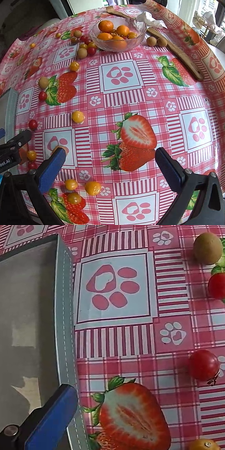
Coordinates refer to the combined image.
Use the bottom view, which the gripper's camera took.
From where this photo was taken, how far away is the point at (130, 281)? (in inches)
From the viewpoint of this photo, the point at (130, 281) is 6.9 inches away.
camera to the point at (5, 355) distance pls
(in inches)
Measured from the camera, the point at (5, 355) is 7.6 inches away.
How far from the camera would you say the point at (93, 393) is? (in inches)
From where the picture was taken, the point at (93, 393) is about 6.4 inches away.
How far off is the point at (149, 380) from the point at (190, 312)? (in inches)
From the point at (190, 312) to the point at (149, 380) it is 2.4 inches.
